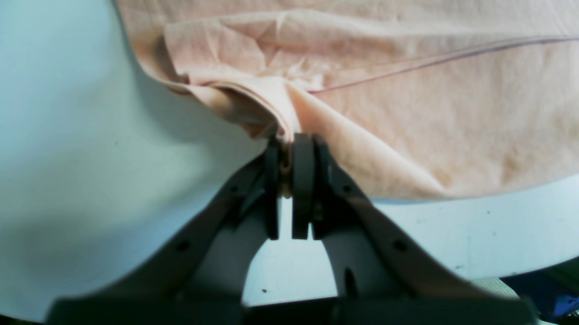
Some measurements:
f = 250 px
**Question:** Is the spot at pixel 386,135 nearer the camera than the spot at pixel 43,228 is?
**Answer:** yep

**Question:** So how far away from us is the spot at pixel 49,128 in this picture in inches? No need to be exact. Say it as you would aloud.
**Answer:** six inches

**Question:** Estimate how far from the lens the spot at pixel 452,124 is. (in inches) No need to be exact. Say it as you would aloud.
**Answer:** five inches

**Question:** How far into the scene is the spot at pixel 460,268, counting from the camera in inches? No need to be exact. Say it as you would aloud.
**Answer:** six inches

